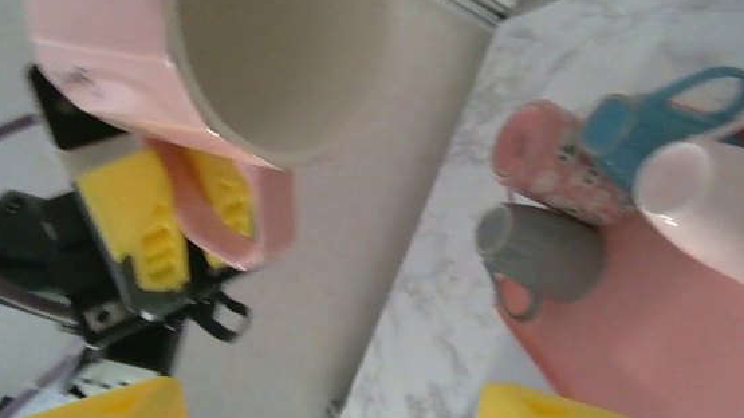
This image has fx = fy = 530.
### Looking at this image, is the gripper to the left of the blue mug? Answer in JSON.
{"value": true}

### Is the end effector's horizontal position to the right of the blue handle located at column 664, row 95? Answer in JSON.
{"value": false}

